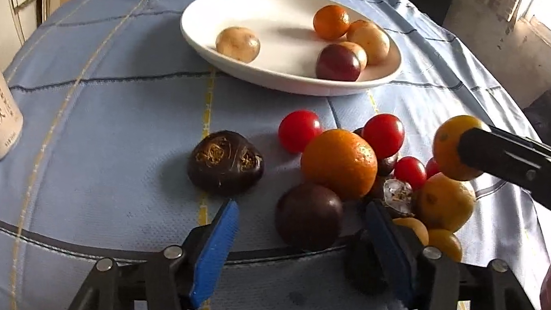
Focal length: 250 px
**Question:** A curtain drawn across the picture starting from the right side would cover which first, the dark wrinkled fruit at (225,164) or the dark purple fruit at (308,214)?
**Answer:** the dark purple fruit

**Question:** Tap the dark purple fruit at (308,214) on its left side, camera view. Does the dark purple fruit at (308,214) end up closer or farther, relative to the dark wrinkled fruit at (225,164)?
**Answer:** farther

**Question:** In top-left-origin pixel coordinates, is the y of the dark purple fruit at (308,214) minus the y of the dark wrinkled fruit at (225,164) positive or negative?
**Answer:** positive

